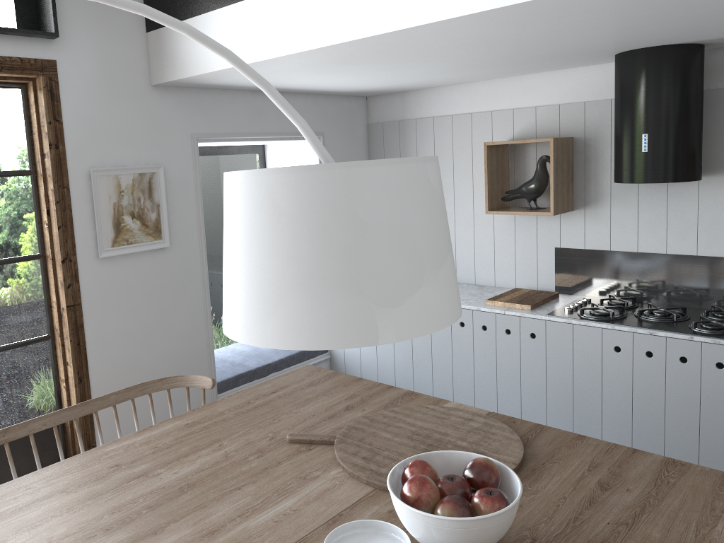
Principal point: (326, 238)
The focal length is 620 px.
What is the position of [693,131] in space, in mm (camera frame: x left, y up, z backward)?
(-1838, 531, -3123)

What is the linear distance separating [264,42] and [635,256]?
246 cm

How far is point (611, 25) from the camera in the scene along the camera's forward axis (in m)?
2.48

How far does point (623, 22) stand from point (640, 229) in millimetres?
1586

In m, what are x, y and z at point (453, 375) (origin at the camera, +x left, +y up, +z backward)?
(-0.81, -0.87, -3.96)

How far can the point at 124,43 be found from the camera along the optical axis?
11.1 feet

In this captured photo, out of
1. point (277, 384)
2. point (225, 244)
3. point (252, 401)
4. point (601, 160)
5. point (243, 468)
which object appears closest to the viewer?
point (225, 244)

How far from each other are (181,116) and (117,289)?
1.06m

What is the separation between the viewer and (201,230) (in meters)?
3.79

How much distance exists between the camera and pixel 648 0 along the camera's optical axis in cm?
207

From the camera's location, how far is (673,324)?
3176mm

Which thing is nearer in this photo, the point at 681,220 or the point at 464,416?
the point at 464,416

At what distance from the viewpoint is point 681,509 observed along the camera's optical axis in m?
1.60

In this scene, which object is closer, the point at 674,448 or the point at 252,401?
the point at 252,401

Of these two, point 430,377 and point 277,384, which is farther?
point 430,377

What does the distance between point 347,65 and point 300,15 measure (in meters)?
0.54

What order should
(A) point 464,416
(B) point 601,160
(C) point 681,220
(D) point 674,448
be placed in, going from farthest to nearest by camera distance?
(B) point 601,160 > (C) point 681,220 > (D) point 674,448 > (A) point 464,416

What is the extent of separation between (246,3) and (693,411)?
2896 millimetres

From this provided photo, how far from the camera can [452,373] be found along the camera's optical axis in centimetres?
396

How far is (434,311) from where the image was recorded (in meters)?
1.03

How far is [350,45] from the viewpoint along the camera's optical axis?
2.60 m

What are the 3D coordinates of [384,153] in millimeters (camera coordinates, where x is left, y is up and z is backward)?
(-453, 655, -4814)

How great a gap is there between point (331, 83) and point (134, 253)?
1.57 meters
